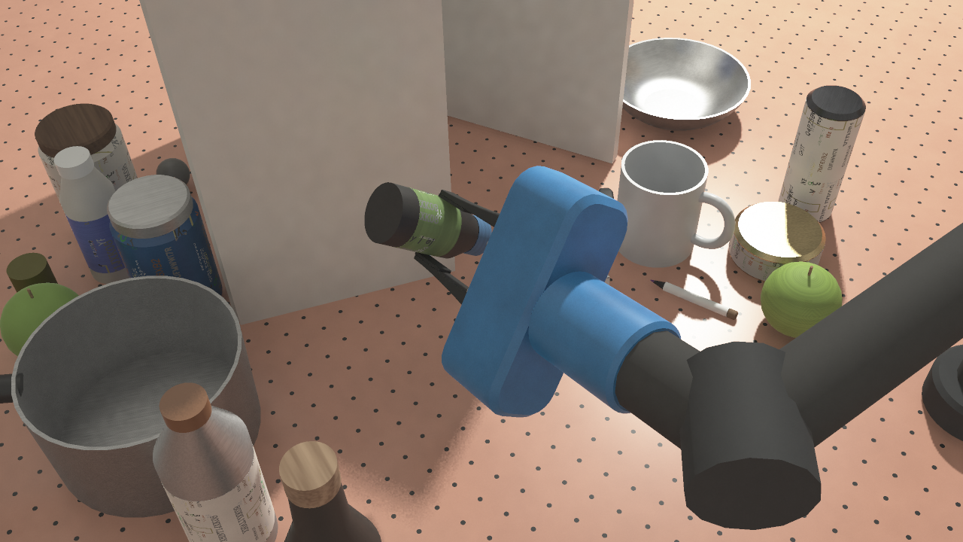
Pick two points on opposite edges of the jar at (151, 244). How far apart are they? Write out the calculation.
Physical span ≈ 7.2 cm
Edge pixels: (120, 254), (205, 228)
Span in the image = √((205 - 120)² + (254 - 228)²) = 89 px
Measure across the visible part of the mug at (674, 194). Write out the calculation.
Physical span ≈ 11.5 cm
Edge pixels: (673, 142), (677, 263)
Span in the image = √((677 - 673)² + (263 - 142)²) = 121 px
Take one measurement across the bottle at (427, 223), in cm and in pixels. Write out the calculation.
Physical span ≈ 4.2 cm
Edge pixels: (420, 252), (435, 195)
Span in the image = √((435 - 420)² + (252 - 195)²) = 59 px
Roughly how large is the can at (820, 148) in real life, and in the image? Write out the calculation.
Physical span ≈ 12.1 cm
Edge pixels: (802, 207), (841, 87)
Span in the image = √((841 - 802)² + (207 - 87)²) = 126 px
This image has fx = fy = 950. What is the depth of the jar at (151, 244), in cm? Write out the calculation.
Depth = focal length · physical span / span in the image = 950 · 7.2 / 89 = 76.9 cm
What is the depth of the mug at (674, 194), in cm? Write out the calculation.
Depth = focal length · physical span / span in the image = 950 · 11.5 / 121 = 90.3 cm
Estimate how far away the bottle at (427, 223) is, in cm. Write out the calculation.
Depth = focal length · physical span / span in the image = 950 · 4.2 / 59 = 67.6 cm
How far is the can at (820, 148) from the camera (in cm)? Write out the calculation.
Depth = focal length · physical span / span in the image = 950 · 12.1 / 126 = 91.2 cm
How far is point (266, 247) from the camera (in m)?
0.818
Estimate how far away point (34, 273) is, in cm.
85.2
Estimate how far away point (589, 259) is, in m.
0.586
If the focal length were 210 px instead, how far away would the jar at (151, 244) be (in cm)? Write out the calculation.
Depth = focal length · physical span / span in the image = 210 · 7.2 / 89 = 17.0 cm
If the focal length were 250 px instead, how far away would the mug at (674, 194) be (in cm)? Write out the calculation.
Depth = focal length · physical span / span in the image = 250 · 11.5 / 121 = 23.8 cm
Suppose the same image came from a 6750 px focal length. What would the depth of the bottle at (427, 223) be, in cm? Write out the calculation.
Depth = focal length · physical span / span in the image = 6750 · 4.2 / 59 = 480.5 cm
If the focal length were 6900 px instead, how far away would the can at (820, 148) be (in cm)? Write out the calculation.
Depth = focal length · physical span / span in the image = 6900 · 12.1 / 126 = 662.6 cm
